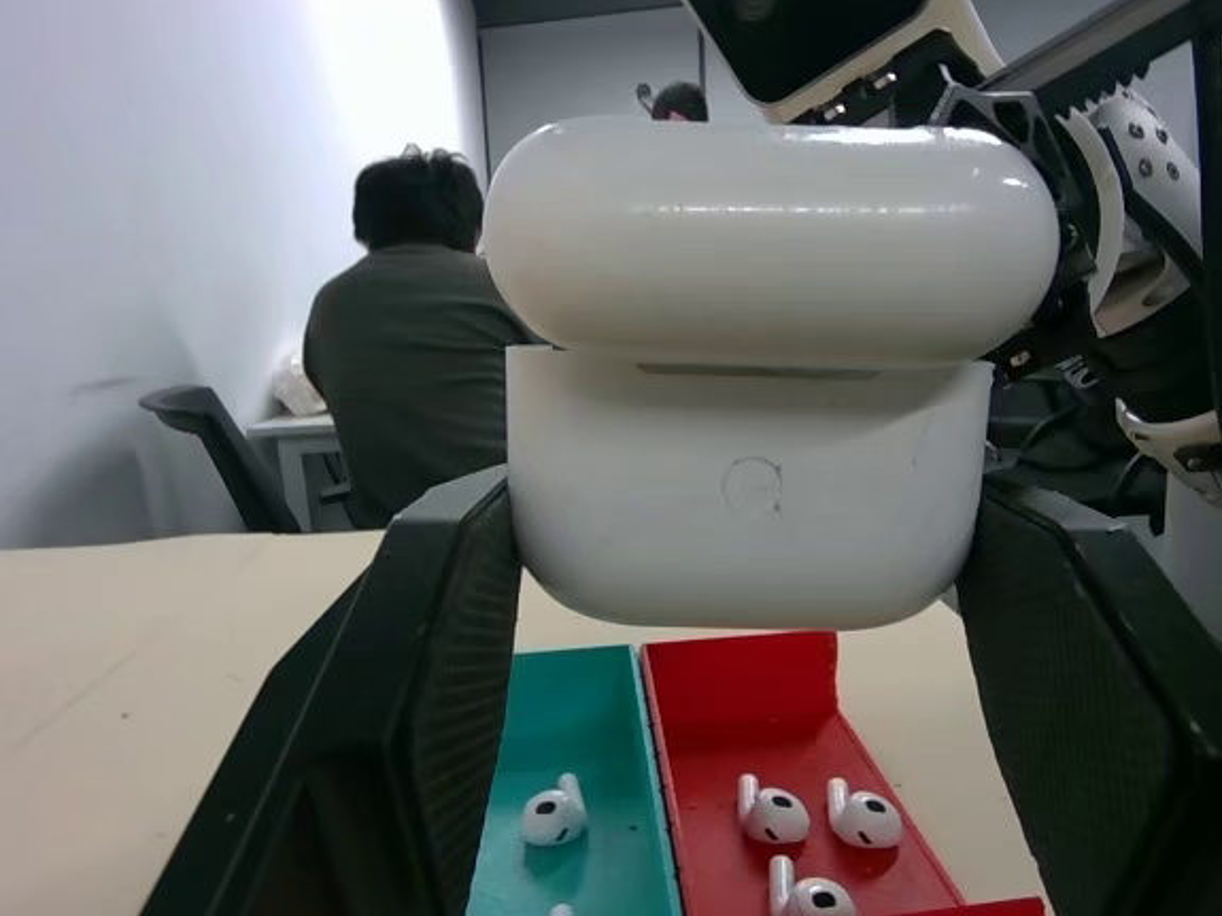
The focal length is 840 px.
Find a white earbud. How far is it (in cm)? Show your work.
Position in the image: (772, 817)
Edges: (738, 809), (806, 809)
Span in the image = 806 - 738 = 68 px
Real span ≈ 2.3 cm
Distance = focal length × real span / span in the image = 840 × 2.3 / 68 = 28.4 cm
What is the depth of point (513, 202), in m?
0.076
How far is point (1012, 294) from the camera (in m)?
0.076
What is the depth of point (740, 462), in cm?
8.7
